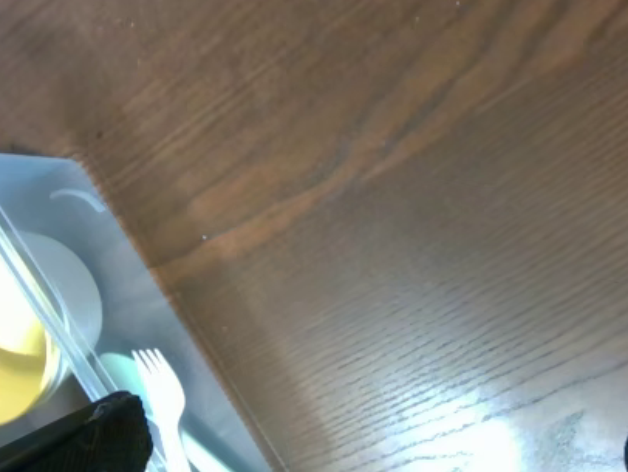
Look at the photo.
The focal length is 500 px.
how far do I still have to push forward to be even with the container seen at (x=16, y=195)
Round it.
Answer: ~22 cm
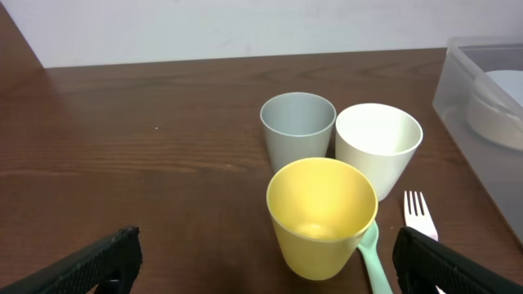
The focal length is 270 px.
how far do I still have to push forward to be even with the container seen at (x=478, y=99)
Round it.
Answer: ~22 cm
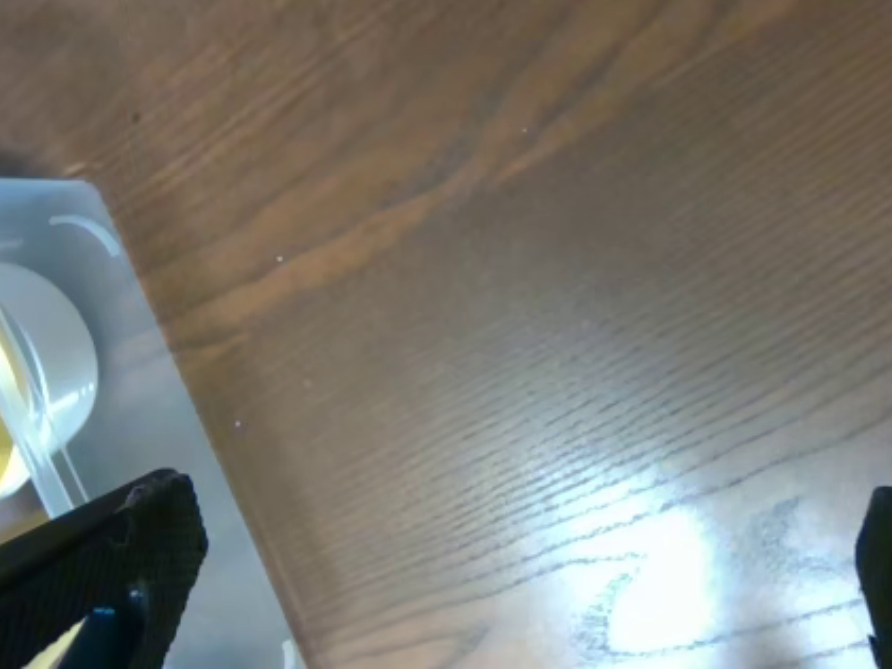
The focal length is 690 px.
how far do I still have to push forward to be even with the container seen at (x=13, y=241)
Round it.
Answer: ~18 cm
